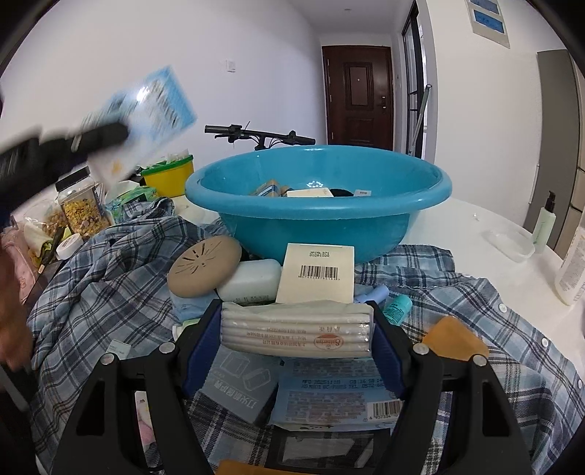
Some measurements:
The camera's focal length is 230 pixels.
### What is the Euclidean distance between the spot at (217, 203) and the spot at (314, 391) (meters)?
0.151

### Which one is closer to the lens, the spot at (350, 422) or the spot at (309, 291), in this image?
spot at (350, 422)

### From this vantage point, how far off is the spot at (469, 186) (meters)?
1.156

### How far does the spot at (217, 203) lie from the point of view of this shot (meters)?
0.173

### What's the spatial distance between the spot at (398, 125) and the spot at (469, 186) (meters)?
2.378

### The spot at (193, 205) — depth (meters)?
0.458

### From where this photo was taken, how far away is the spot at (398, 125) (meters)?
2.934

